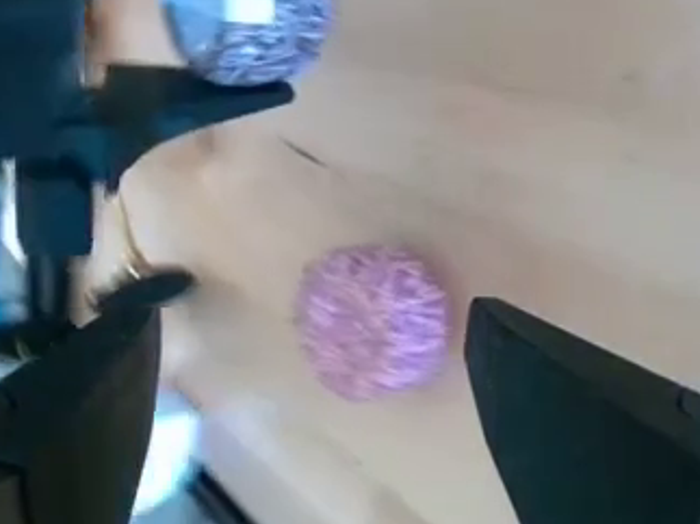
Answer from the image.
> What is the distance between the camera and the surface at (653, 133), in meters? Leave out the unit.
0.230
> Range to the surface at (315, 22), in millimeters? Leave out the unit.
234
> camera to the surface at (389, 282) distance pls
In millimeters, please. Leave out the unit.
274
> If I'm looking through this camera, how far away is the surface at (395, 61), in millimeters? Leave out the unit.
299
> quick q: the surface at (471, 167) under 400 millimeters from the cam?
Yes
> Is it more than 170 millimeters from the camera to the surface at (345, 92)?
Yes
